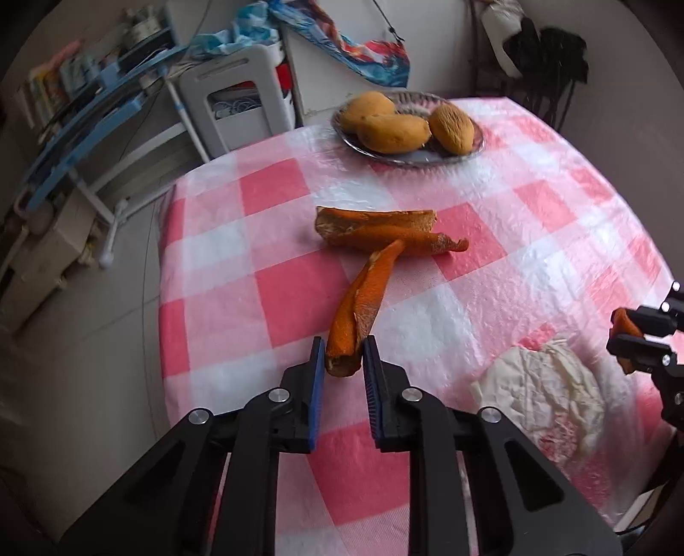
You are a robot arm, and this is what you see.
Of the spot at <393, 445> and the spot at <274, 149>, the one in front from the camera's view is the spot at <393, 445>.
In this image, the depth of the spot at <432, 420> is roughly 6.8 cm.
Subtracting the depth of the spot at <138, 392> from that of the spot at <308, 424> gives -47.5 cm.
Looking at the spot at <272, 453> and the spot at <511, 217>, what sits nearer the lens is the spot at <272, 453>.
